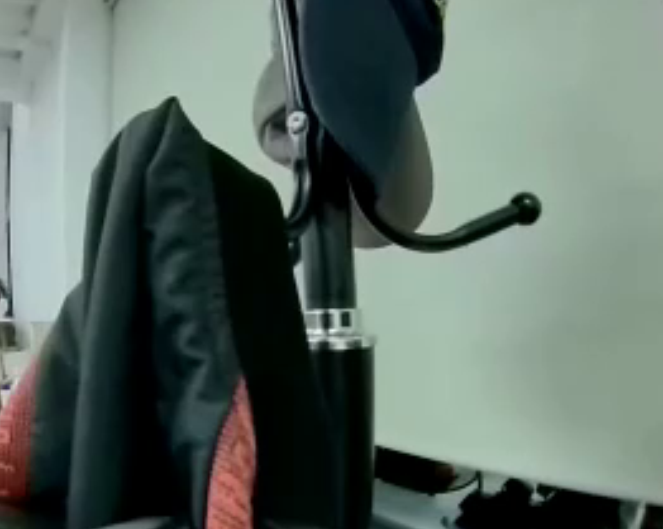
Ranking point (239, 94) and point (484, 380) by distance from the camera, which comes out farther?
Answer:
Point (239, 94).
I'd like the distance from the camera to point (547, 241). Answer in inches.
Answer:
Around 19.7in.
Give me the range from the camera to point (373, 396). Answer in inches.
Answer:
Around 8.9in.
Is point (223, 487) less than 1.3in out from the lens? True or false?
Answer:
False.
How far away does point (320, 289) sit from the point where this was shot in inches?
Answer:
Around 9.0in.
